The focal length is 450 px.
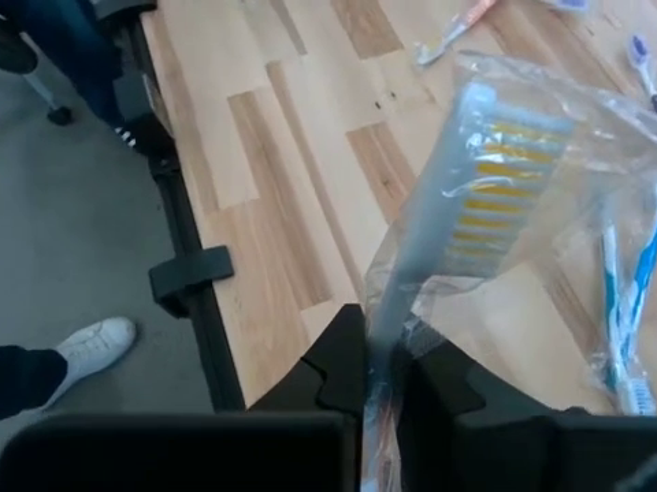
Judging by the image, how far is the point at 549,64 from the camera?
41.9cm

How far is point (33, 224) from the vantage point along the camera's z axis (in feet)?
4.537

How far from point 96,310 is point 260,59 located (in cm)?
109.3

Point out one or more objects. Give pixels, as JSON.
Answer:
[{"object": "clear bag", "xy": [377, 328]}]

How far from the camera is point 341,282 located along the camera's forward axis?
13.25 inches

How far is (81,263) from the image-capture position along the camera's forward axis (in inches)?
52.32

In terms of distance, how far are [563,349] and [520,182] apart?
283mm

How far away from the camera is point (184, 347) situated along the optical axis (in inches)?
48.08

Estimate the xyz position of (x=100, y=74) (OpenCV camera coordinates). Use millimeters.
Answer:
(-616, -464, 1203)

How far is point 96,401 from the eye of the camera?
1169 millimetres

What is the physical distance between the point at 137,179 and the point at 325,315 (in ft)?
4.252

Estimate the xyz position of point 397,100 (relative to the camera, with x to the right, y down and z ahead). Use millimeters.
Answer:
(63, -133, 405)

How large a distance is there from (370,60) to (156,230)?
110.4 cm

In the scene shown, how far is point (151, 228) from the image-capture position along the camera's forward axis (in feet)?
4.484

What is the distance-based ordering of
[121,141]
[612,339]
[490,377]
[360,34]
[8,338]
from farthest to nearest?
[121,141]
[8,338]
[360,34]
[612,339]
[490,377]

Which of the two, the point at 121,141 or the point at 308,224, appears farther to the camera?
the point at 121,141

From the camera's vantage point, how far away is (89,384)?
3.892 ft
